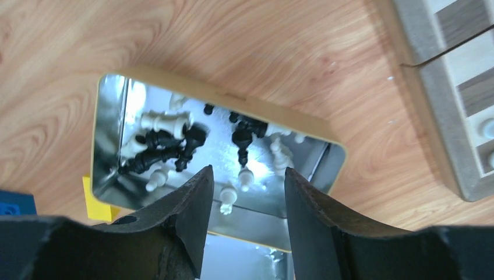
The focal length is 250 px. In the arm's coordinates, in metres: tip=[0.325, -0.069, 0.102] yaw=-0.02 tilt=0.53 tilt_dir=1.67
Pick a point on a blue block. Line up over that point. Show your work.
Blue block: at (16, 202)
Going straight down, the gripper lands at: (255, 131)
Offset right in the picture ≈ -0.250 m
Offset up in the picture ≈ -0.088 m
Picture right, in the arm's axes = (cos(yaw), sin(yaw)) = (cos(-0.02), sin(-0.02)) = (1.000, -0.020)
Picture up, in the arm's axes = (-sin(yaw), cos(yaw)) = (0.020, 1.000)
Move = offset right × picture right + offset up × picture up = -0.250 × (1.000, -0.020) + (-0.088) × (0.020, 1.000) = (-0.252, -0.083) m
New position = tip + move = (0.325, -0.069) + (-0.252, -0.083) = (0.073, -0.152) m
Distance to move = √((-0.252)² + (-0.083)²) = 0.265 m
Lined up already (within 0.02 m)? 0.265 ≥ 0.02, so no
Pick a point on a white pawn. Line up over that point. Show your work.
White pawn: at (158, 178)
Going straight down, the gripper lands at: (255, 131)
Offset right in the picture ≈ -0.094 m
Offset up in the picture ≈ -0.053 m
Picture right, in the arm's axes = (cos(yaw), sin(yaw)) = (cos(-0.02), sin(-0.02)) = (1.000, -0.020)
Picture up, in the arm's axes = (-sin(yaw), cos(yaw)) = (0.020, 1.000)
Move = offset right × picture right + offset up × picture up = -0.094 × (1.000, -0.020) + (-0.053) × (0.020, 1.000) = (-0.095, -0.051) m
New position = tip + move = (0.325, -0.069) + (-0.095, -0.051) = (0.230, -0.120) m
Distance to move = √((-0.095)² + (-0.051)²) = 0.108 m
Lined up already (within 0.02 m)? 0.108 ≥ 0.02, so no
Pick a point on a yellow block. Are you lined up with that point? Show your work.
Yellow block: at (102, 211)
Going straight down, the gripper lands at: (255, 131)
Offset right in the picture ≈ -0.150 m
Offset up in the picture ≈ -0.086 m
Picture right, in the arm's axes = (cos(yaw), sin(yaw)) = (cos(-0.02), sin(-0.02)) = (1.000, -0.020)
Picture up, in the arm's axes = (-sin(yaw), cos(yaw)) = (0.020, 1.000)
Move = offset right × picture right + offset up × picture up = -0.150 × (1.000, -0.020) + (-0.086) × (0.020, 1.000) = (-0.152, -0.083) m
New position = tip + move = (0.325, -0.069) + (-0.152, -0.083) = (0.173, -0.152) m
Distance to move = √((-0.152)² + (-0.083)²) = 0.173 m
Lined up (within 0.02 m)? 0.173 ≥ 0.02, so no
